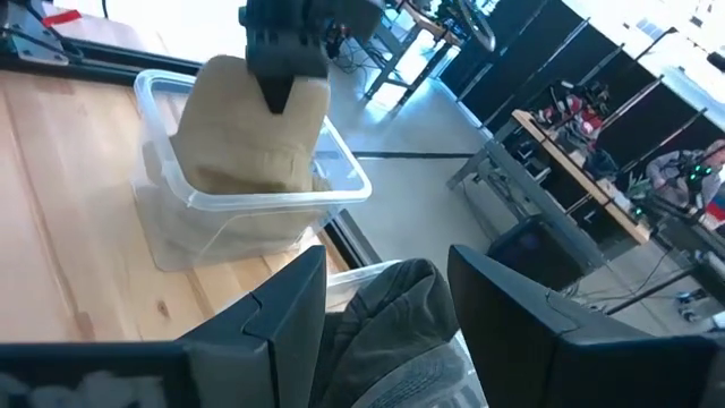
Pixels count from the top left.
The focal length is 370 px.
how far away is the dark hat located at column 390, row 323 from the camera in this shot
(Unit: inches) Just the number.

12.5

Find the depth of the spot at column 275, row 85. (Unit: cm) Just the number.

33.9

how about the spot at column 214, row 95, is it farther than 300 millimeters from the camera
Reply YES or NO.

YES.

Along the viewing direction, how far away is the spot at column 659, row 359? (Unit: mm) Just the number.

42

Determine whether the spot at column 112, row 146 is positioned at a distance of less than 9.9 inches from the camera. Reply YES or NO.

NO.

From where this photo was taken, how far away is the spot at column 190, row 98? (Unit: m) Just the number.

0.363

